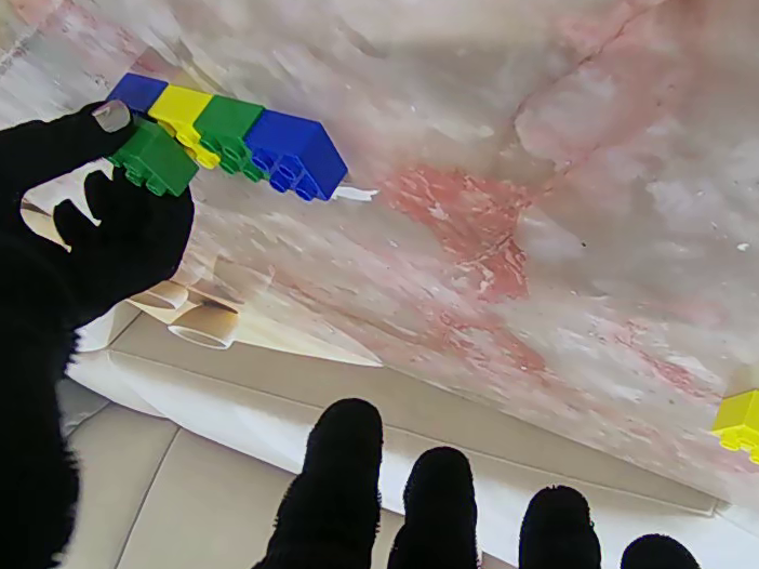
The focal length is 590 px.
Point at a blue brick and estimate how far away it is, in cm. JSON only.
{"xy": [296, 156], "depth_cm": 24.4}
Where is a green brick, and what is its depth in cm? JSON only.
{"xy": [152, 156], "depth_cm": 28.1}
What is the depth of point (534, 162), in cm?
20.0
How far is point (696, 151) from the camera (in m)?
0.16
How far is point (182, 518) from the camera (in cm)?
66.8
